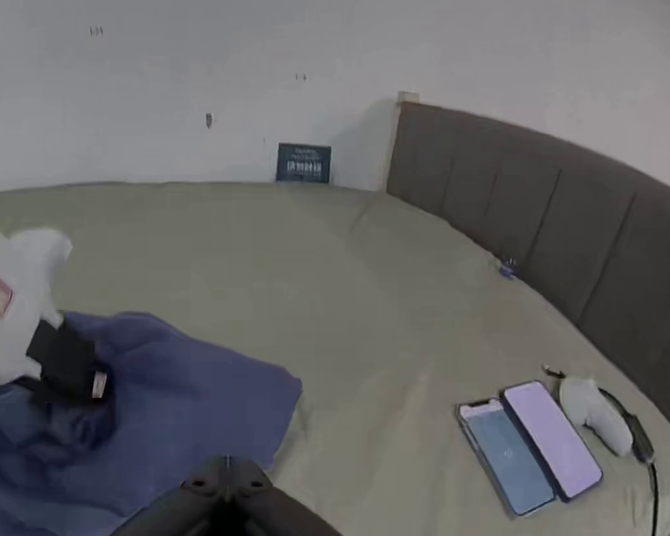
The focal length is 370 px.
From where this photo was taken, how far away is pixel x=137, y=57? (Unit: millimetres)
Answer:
833 mm.
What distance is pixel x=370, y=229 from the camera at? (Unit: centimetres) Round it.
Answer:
Approximately 81 cm.
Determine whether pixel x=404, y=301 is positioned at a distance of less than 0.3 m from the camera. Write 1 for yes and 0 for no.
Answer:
0
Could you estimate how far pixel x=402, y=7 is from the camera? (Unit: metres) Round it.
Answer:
Roughly 1.05 m.
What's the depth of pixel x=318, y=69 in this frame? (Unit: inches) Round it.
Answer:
42 in.
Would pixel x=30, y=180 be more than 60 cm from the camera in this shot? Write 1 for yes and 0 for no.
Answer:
1
